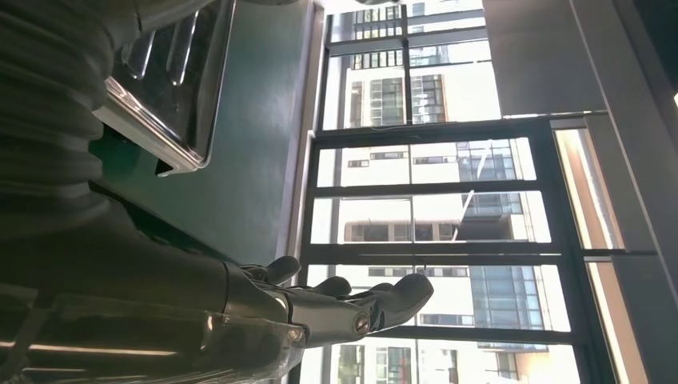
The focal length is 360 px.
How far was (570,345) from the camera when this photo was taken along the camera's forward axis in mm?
1562

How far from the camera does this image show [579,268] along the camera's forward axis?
64.24 inches

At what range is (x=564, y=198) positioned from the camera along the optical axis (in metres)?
1.729

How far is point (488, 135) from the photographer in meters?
1.924
